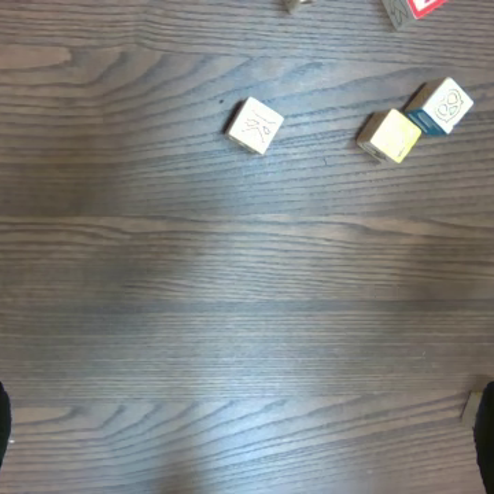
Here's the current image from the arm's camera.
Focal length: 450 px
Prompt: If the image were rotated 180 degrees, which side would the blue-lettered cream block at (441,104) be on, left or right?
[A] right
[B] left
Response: B

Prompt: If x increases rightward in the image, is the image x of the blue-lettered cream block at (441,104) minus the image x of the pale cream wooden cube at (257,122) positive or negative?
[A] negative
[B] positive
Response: B

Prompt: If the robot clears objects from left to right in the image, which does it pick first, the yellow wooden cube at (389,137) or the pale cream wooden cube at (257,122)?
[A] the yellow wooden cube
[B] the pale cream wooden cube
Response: B

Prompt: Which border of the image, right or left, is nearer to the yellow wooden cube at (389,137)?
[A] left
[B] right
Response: B

